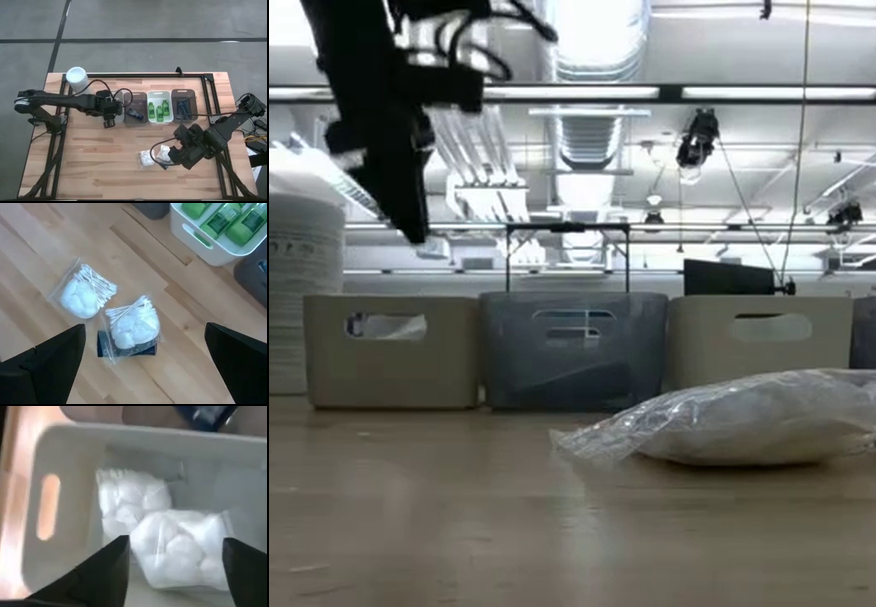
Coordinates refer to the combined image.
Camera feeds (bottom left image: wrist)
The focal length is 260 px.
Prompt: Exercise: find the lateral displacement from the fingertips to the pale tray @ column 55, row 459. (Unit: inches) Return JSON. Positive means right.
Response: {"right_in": -3.6}

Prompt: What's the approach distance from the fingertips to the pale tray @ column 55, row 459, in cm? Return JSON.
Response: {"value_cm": 11.6}

